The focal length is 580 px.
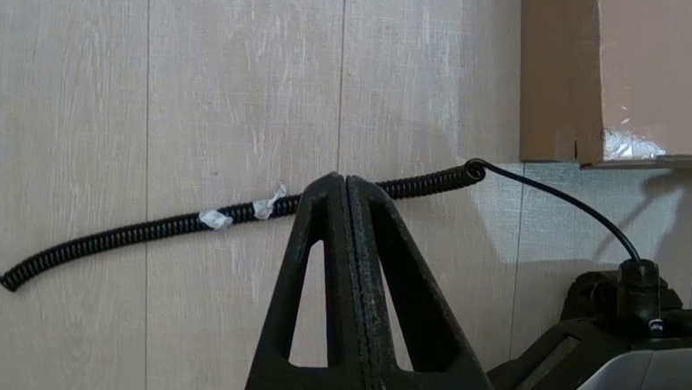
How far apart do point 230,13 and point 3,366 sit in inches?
18.38

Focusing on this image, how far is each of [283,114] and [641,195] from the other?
41.2cm

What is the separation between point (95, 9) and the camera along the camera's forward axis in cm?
59.9

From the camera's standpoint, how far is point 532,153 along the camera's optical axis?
0.63 meters

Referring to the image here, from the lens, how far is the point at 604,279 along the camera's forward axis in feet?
2.06

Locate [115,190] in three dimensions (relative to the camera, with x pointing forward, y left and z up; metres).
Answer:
(0.613, 0.253, 0.005)

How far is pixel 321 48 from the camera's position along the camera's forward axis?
63.3cm

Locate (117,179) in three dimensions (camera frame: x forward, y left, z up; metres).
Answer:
(0.613, 0.251, 0.016)

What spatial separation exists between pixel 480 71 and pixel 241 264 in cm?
33.7

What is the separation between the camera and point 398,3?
2.104ft

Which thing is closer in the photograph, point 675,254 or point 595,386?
point 595,386

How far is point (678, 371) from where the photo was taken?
1.338 ft

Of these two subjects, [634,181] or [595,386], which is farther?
[634,181]

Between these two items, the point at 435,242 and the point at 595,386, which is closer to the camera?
the point at 595,386

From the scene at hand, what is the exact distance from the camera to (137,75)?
609 millimetres

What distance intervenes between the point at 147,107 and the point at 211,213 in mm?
135

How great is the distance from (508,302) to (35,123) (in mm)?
558

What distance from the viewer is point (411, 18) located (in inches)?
25.34

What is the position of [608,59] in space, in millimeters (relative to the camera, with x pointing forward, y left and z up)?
(502, -213, 111)

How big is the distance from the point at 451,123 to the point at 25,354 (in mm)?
542

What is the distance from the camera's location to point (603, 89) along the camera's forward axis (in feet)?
1.64
